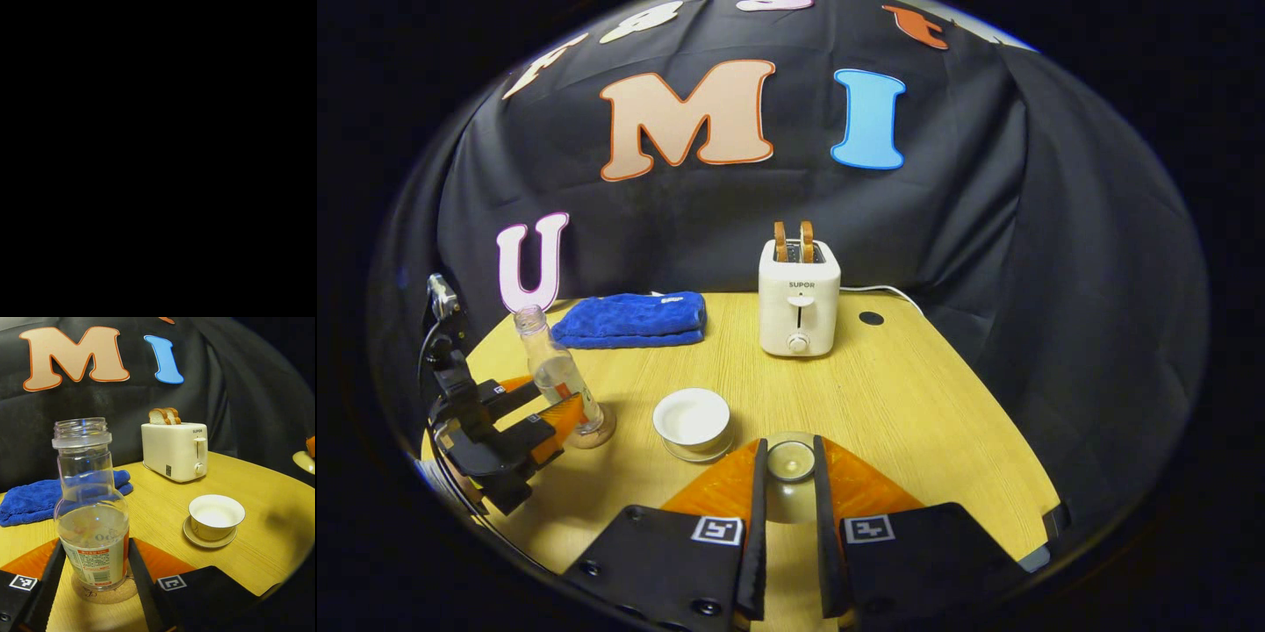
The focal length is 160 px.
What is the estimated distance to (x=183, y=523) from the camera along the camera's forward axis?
0.25 metres

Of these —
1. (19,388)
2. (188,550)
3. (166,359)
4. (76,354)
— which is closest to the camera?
(188,550)

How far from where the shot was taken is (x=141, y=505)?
0.32m

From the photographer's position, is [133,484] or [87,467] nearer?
[87,467]

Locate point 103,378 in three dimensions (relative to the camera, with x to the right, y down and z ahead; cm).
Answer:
(-13.8, -35.0, 39.8)

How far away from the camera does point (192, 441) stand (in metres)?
0.39

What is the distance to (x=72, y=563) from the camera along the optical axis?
10.1cm

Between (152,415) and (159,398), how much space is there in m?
0.17

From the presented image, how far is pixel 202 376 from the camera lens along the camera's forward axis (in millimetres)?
678

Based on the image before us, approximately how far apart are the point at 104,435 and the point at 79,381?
17.01 inches

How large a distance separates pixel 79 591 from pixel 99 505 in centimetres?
13.7

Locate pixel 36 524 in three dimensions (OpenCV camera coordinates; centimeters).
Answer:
(-22.4, 11.7, 22.4)

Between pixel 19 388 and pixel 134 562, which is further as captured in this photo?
pixel 19 388

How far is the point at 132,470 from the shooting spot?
51.9 cm

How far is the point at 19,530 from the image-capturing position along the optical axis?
196 millimetres

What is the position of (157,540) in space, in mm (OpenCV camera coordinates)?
(8, 112, 222)

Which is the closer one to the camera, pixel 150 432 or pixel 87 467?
pixel 87 467

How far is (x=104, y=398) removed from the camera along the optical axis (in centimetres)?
43.0

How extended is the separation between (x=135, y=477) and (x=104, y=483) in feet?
1.19

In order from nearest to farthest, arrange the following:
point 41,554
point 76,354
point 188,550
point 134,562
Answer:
point 41,554 < point 134,562 < point 188,550 < point 76,354

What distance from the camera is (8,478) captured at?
0.33 m

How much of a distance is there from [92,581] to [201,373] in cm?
96.0

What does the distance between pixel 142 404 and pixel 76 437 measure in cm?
51.1
